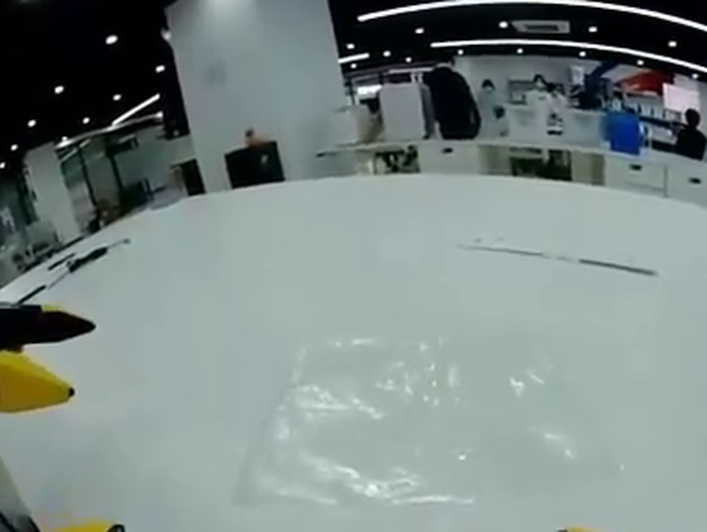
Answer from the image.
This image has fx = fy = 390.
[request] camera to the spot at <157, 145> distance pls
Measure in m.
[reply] 5.346 metres.
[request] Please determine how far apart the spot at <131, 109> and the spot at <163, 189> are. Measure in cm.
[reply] roughly 139.2 centimetres
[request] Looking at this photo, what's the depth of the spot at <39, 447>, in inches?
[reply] Around 9.9 inches.
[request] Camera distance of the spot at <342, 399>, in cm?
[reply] Somewhere near 28.5 centimetres.
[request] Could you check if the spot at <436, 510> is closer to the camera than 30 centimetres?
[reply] yes
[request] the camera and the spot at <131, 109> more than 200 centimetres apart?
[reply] yes
